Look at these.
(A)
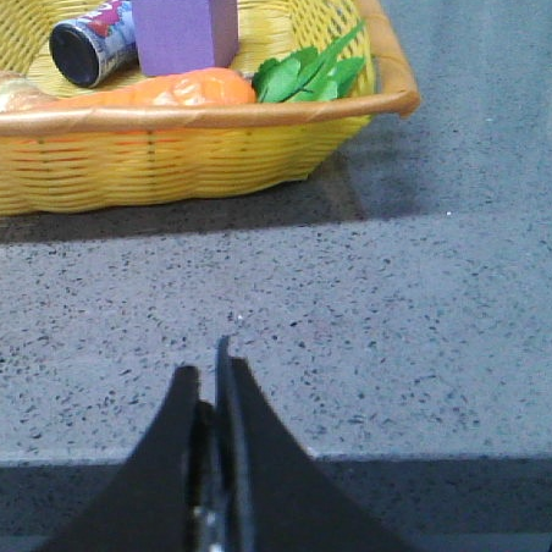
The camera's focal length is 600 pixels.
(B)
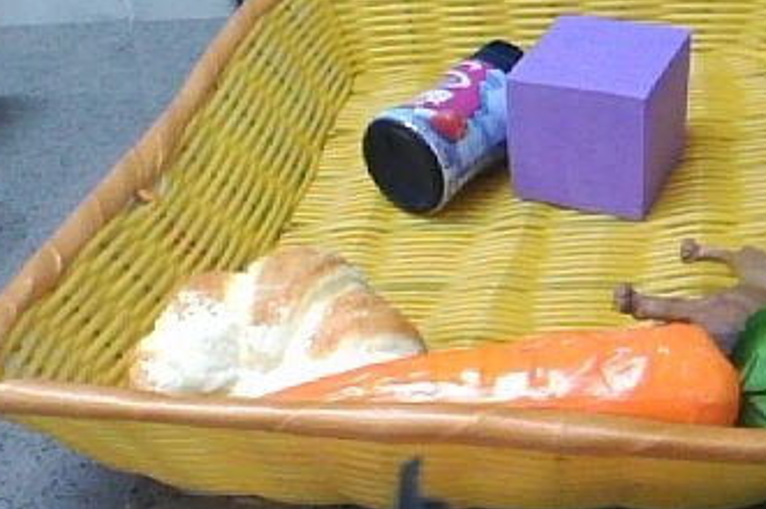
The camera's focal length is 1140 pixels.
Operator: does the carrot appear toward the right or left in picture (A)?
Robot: Left.
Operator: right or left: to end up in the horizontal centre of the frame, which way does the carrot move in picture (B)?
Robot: Left.
